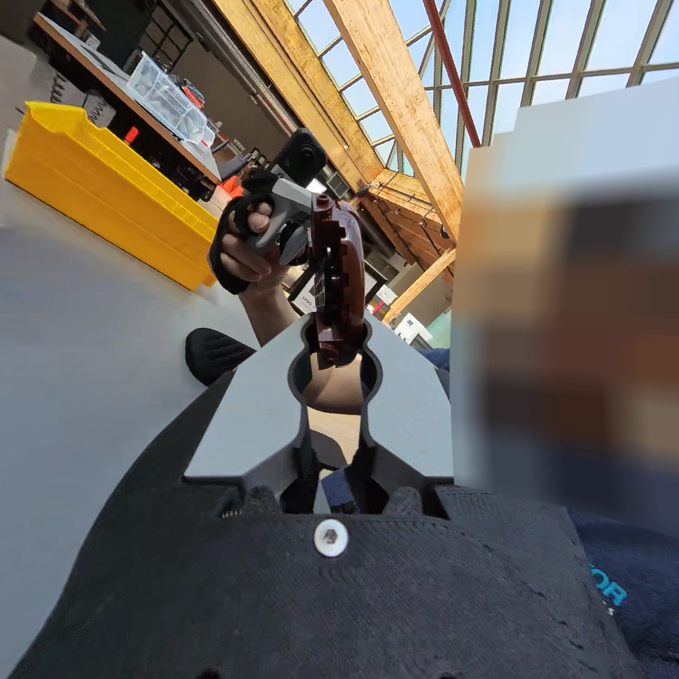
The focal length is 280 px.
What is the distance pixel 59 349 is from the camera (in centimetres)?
26.4

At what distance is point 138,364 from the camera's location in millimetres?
321

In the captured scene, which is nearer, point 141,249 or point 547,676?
point 547,676

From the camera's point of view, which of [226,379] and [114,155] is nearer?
[226,379]

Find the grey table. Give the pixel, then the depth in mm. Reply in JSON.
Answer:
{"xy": [92, 330], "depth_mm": 306}

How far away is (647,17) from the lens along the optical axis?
3324mm

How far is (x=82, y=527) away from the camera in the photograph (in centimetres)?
18.8

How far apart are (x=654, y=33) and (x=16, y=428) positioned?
6.123 m

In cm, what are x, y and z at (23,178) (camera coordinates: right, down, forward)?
(-42.0, -21.5, 37.9)

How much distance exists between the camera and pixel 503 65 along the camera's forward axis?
4.917m

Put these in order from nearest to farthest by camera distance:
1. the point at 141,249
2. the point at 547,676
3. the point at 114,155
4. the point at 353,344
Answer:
the point at 547,676 < the point at 353,344 < the point at 141,249 < the point at 114,155

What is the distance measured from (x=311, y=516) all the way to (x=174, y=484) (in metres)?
0.032

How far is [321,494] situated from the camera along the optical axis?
0.392 m

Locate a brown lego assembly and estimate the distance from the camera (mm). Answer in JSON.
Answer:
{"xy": [336, 264], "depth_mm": 111}

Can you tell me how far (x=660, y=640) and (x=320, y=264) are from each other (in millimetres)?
340

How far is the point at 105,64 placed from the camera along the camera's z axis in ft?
4.787

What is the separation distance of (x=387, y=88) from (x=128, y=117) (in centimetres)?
381.2

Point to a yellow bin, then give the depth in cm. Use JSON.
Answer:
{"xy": [110, 191], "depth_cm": 41.4}

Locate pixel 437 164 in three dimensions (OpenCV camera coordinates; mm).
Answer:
(1626, -2903, 4719)

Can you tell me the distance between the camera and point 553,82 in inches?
171.68
